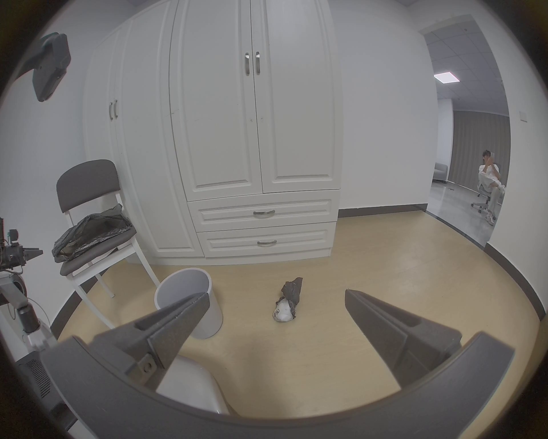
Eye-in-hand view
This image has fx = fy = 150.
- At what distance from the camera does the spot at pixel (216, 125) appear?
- 55.4 cm.
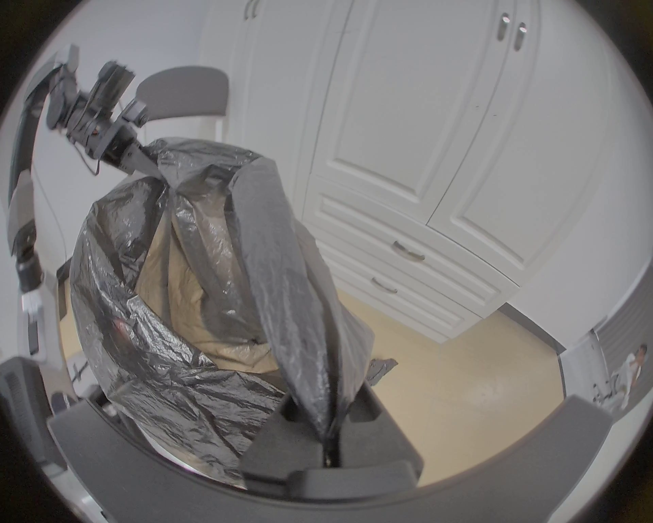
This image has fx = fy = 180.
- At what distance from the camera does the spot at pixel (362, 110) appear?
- 36.7 cm.
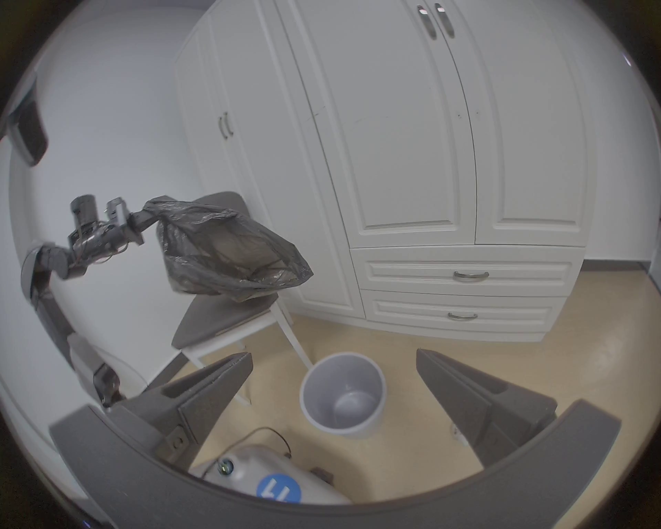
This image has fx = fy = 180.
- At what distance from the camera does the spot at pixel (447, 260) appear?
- 47.9 cm.
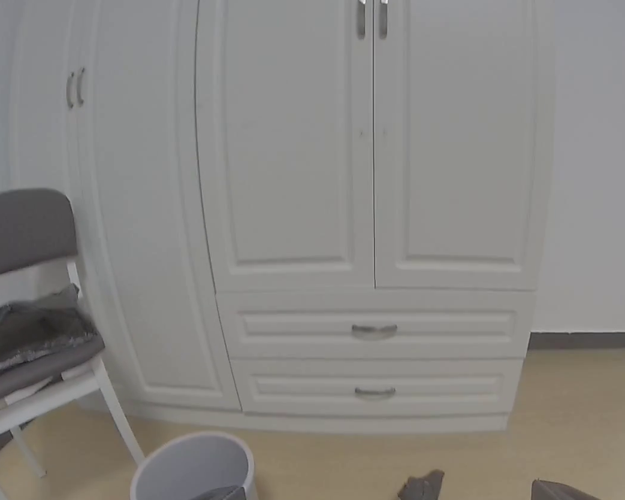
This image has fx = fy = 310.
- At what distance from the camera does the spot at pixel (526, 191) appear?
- 58.8 cm.
